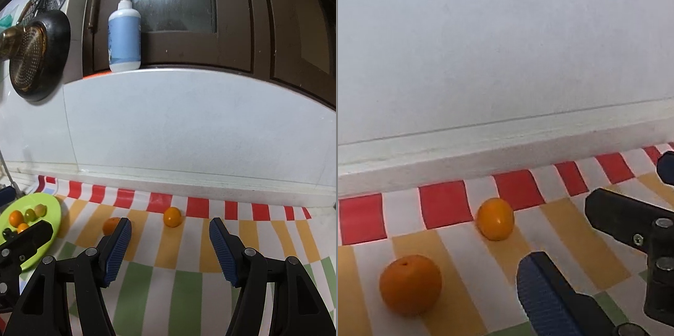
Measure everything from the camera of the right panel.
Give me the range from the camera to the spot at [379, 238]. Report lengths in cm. About 29.4 cm
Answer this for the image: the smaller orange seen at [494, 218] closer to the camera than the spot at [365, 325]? No
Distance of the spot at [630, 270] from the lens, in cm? About 30.8 cm
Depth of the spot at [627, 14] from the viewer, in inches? About 15.0 in
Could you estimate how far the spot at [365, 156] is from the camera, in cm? About 30.2 cm
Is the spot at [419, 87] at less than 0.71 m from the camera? Yes
